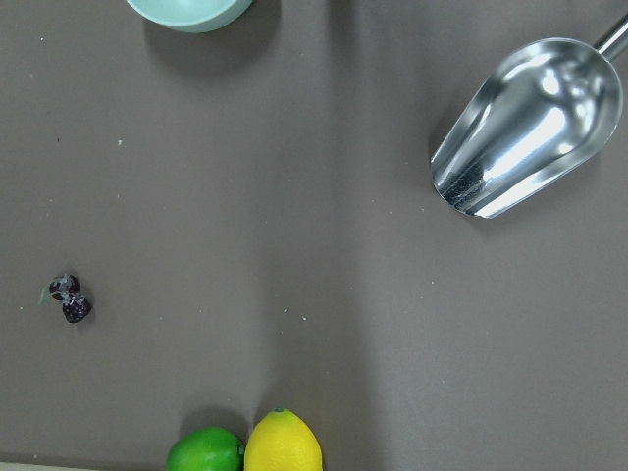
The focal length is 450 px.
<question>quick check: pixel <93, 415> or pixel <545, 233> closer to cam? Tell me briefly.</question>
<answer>Looking at pixel <93, 415> and pixel <545, 233>, what sits nearer the lens is pixel <545, 233>.</answer>
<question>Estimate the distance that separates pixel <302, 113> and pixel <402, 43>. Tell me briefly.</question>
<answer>The segment joining pixel <302, 113> and pixel <402, 43> has a length of 10.5cm.</answer>
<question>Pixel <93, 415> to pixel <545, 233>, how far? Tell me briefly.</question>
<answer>The distance from pixel <93, 415> to pixel <545, 233> is 45.5cm.</answer>
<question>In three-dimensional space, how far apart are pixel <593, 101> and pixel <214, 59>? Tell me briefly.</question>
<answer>Between pixel <593, 101> and pixel <214, 59>, the distance is 31.9cm.</answer>
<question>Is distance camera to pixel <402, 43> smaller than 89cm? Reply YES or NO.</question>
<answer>YES</answer>
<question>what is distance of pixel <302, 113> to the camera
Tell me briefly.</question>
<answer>The z-distance from the camera to pixel <302, 113> is 40.9cm.</answer>
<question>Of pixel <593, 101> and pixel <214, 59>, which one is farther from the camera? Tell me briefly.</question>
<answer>When pixel <214, 59> and pixel <593, 101> are compared by camera distance, the farther is pixel <214, 59>.</answer>
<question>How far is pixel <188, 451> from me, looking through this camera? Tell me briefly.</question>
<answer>The distance between the lens and pixel <188, 451> is 38.6cm.</answer>
